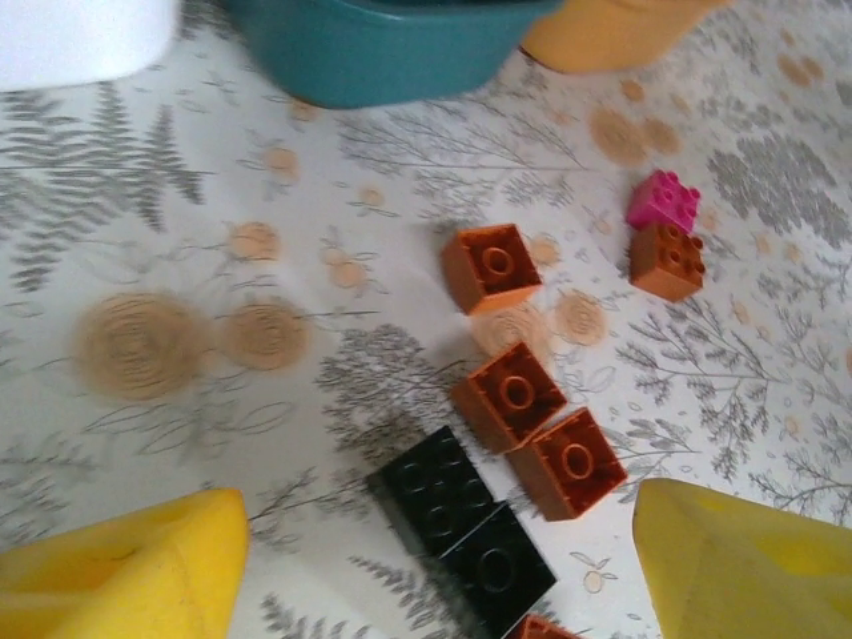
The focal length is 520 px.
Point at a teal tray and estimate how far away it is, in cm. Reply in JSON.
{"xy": [338, 53], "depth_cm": 20.6}
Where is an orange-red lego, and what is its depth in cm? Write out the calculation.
Location: (507, 400)
Edge pixels: (471, 428), (546, 372)
Size in pixels = sqrt((546 - 471)**2 + (428 - 372)**2) = 94 px
Real size ~ 3.6 cm
Distance = focal length * real size / size in pixels = 520 * 3.6 / 94 = 19.9 cm
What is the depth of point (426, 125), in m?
0.266
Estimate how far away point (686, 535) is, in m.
0.076
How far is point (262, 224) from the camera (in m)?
0.209
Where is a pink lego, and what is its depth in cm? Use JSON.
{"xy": [660, 200], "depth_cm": 28.0}
